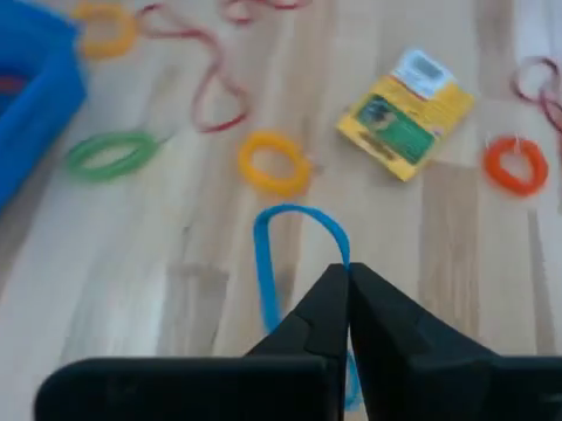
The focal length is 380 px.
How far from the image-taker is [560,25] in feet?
1.17

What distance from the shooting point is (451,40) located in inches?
13.37

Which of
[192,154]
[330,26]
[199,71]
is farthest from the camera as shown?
[330,26]

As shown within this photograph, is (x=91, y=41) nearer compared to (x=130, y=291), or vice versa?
(x=130, y=291)

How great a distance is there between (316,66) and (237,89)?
2.79 inches

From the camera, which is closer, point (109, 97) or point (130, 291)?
point (130, 291)

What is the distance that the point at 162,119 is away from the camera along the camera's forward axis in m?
0.29

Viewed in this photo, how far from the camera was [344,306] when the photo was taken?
0.249ft

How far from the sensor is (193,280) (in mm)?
253

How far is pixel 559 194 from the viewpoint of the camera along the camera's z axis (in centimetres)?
29.3

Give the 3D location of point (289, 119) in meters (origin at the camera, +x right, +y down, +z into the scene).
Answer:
(0.007, -0.071, 0.299)

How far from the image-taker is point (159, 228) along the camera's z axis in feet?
0.86

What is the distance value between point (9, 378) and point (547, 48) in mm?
500

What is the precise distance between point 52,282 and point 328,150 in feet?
0.68

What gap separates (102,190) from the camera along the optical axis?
0.27m

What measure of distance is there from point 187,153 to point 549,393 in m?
0.27

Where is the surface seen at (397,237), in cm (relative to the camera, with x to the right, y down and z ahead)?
(8.6, 2.0, 27.2)
